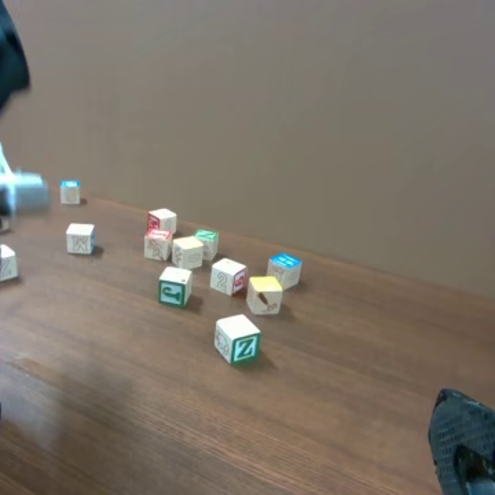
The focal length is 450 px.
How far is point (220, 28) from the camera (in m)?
0.590
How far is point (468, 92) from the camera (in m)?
0.501
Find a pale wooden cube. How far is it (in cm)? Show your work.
Location: (227, 270)
Edge pixels: (228, 259), (228, 294)
Apparent span = 294 - 259 = 35 px
Actual span: about 4.1 cm
Depth = focal length * actual span / apparent span = 450 * 4.1 / 35 = 52.7 cm
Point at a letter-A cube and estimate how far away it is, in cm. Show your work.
Location: (175, 281)
Edge pixels: (172, 305), (178, 269)
Apparent span = sqrt((178 - 172)^2 + (305 - 269)^2) = 36 px
Actual span: about 4.0 cm
Depth = focal length * actual span / apparent span = 450 * 4.0 / 36 = 50.0 cm
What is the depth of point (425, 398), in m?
0.383
